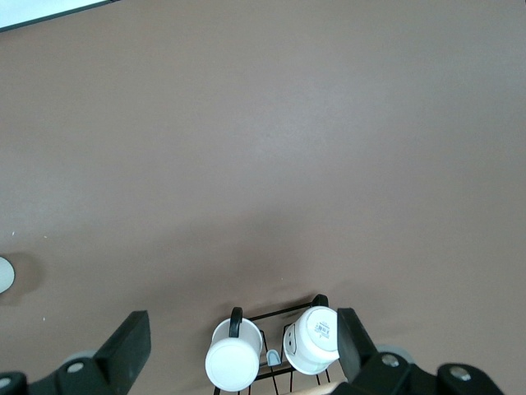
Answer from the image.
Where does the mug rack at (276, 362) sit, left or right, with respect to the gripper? right
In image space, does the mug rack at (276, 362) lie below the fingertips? yes
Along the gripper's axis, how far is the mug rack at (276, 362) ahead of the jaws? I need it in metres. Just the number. 0.348
